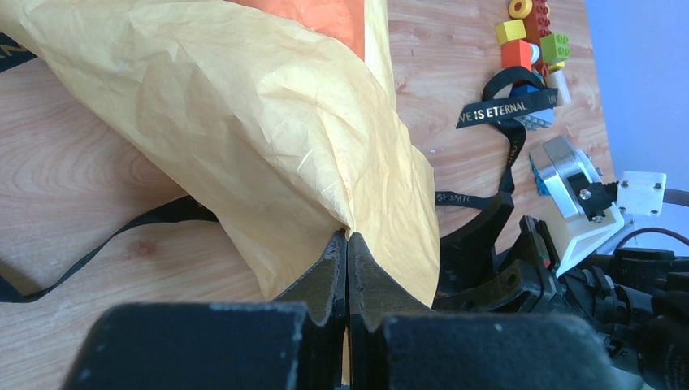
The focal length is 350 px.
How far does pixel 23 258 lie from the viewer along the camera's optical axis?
0.599ft

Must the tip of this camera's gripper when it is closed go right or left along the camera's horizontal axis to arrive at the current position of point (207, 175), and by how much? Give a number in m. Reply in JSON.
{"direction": "left", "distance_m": 0.059}

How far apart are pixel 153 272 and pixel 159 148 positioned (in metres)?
0.104

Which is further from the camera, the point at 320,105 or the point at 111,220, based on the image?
the point at 111,220

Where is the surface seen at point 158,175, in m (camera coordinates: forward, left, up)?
(0.222, 0.122, 0.015)

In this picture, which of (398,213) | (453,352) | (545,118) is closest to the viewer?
(453,352)

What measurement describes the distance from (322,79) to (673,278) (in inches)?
11.25

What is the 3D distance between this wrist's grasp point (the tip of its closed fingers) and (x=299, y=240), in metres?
0.021

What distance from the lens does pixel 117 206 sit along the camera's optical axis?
20.7 cm

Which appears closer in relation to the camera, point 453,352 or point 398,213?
point 453,352

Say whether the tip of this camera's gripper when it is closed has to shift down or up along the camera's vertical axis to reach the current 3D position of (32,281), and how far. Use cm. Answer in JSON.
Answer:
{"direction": "down", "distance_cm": 2.7}

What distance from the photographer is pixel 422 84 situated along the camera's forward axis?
366 millimetres

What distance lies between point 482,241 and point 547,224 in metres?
0.054

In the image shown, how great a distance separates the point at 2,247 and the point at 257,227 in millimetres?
138

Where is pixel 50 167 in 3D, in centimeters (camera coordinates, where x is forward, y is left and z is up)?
(19.1, 16.5, 1.7)

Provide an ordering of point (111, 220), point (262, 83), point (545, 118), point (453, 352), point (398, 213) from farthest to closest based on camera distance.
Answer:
point (545, 118), point (111, 220), point (398, 213), point (262, 83), point (453, 352)

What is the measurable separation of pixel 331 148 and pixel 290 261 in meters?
0.059

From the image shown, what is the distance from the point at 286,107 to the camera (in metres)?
0.132

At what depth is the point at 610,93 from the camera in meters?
0.658

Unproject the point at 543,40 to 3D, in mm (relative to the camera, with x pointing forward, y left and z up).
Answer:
(458, -254, 209)

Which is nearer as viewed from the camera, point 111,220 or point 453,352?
point 453,352

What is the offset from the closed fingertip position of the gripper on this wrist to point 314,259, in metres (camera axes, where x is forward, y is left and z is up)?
(0.005, 0.015, -0.009)

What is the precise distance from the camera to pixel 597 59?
662mm

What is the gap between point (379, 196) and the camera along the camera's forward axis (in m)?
0.170

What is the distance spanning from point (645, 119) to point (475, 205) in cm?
48.0

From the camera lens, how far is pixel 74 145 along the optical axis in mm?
198

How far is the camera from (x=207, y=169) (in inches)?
5.72
